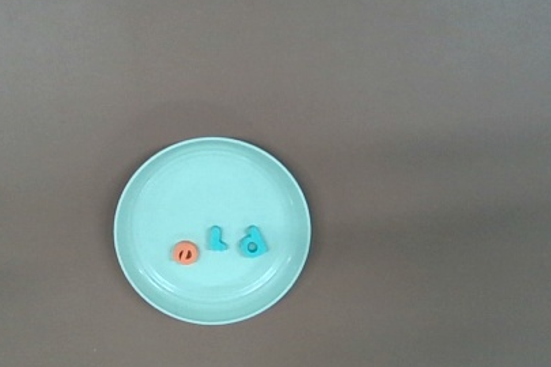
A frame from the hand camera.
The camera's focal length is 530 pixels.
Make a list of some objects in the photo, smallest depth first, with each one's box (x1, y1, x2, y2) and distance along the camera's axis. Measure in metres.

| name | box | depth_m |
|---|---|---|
| blue letter | [210, 226, 229, 251] | 0.551 |
| light green plate | [114, 137, 312, 325] | 0.552 |
| blue letter | [239, 226, 268, 258] | 0.552 |

